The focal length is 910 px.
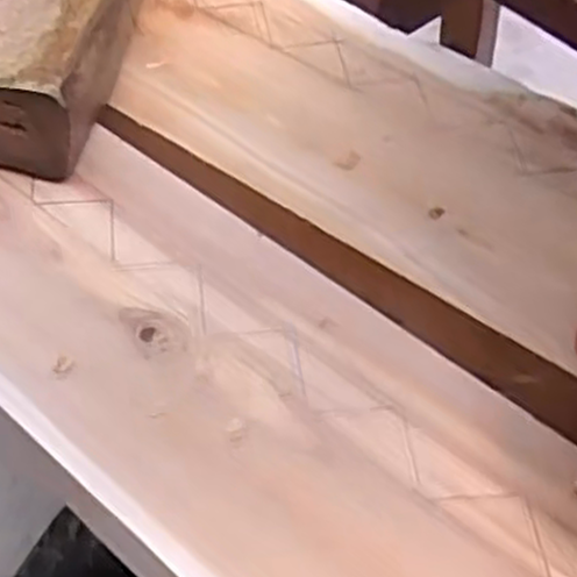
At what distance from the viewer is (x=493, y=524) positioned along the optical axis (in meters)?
0.29

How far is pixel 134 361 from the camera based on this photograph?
0.31 metres

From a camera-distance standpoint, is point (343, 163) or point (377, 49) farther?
point (377, 49)

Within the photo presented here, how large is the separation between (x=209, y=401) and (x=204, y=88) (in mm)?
151

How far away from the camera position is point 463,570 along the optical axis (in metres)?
0.28

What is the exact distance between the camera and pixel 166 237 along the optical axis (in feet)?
1.11

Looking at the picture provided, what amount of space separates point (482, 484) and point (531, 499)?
0.58 inches

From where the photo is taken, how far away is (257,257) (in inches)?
13.33

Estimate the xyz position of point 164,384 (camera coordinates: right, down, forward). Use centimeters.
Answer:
(-4.2, 3.2, 30.8)

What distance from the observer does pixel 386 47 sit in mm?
410

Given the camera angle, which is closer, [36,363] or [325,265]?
[36,363]

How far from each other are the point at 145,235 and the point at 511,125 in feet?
0.53

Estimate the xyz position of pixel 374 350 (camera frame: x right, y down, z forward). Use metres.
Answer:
(0.029, 0.021, 0.319)

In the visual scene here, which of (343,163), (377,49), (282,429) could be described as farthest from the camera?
(377,49)

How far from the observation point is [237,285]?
0.33m

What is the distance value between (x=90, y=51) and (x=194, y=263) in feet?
0.30

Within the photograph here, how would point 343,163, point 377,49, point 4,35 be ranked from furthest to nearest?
point 377,49, point 343,163, point 4,35

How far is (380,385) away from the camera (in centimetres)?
31.2

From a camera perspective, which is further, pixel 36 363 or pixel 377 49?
pixel 377 49

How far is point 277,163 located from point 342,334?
0.09 m

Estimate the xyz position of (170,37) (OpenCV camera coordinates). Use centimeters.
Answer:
(-5.4, -11.6, 40.9)

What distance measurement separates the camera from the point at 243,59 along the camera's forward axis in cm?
40.1

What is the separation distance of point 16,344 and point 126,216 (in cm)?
6.6
